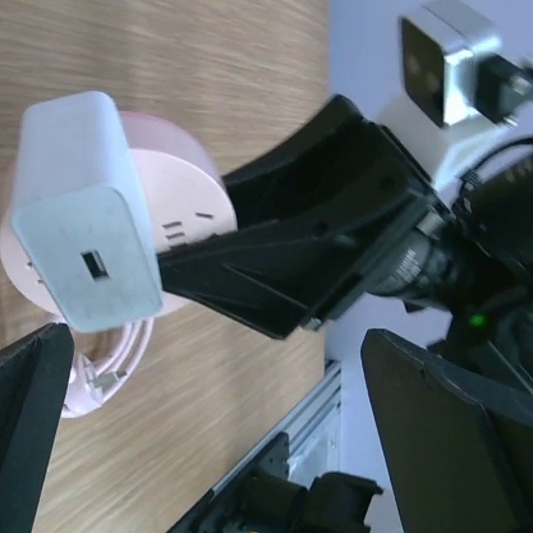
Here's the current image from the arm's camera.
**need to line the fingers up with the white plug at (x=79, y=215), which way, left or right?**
left

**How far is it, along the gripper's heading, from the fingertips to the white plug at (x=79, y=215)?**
15 millimetres

